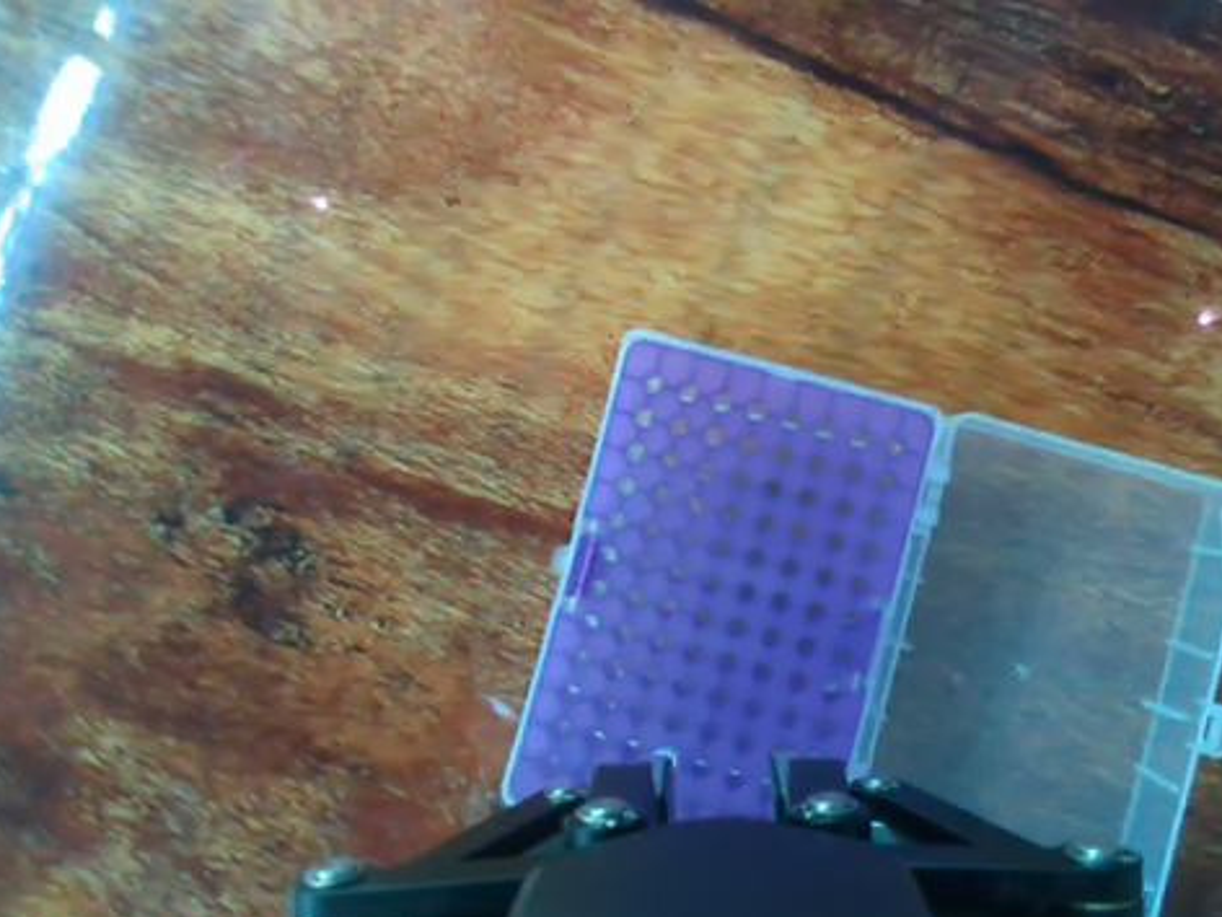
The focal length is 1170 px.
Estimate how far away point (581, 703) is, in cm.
29.0
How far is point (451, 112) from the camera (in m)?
0.342
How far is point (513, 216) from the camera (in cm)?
34.1
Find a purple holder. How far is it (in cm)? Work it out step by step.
Location: (757, 480)
Opposite edges: (567, 561), (884, 647)
Span in the image = sqrt((884 - 567)**2 + (647 - 561)**2) = 328 px
Real span ~ 8.1 cm
Distance from the camera = focal length * real span / span in the image = 1170 * 8.1 / 328 = 28.9 cm
